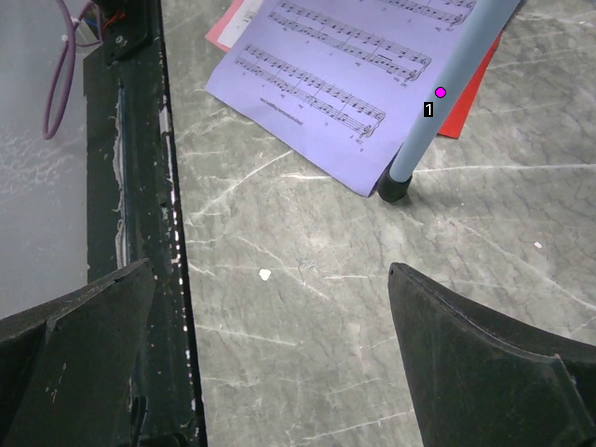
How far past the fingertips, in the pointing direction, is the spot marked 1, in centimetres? 8.3 cm
